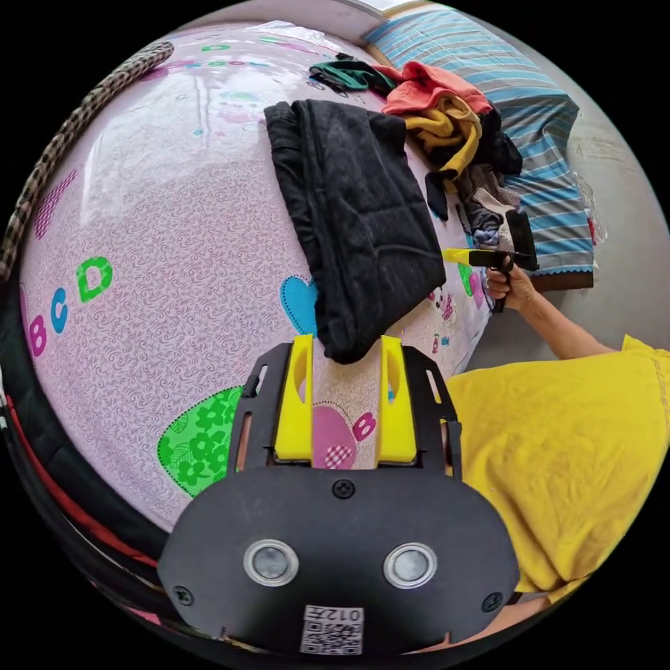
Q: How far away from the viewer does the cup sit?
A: cup not visible
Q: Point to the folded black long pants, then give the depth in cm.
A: <352, 216>, 20.0 cm
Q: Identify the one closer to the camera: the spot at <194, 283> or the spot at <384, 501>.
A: the spot at <384, 501>
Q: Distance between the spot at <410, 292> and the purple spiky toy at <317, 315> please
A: not in the image
